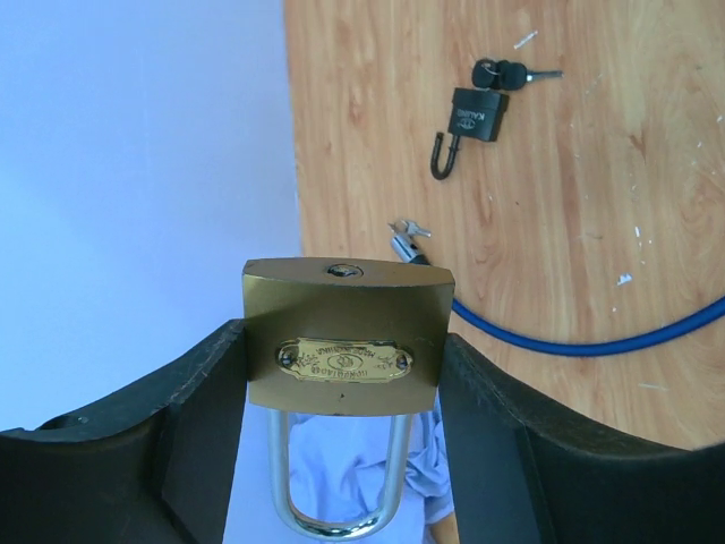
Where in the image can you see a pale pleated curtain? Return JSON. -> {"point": null}
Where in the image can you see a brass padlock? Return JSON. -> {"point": [347, 323]}
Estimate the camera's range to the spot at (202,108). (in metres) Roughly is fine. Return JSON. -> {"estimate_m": 0.70}
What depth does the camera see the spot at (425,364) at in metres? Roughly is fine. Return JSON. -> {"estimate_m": 0.14}
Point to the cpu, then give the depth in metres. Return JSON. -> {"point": null, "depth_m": null}
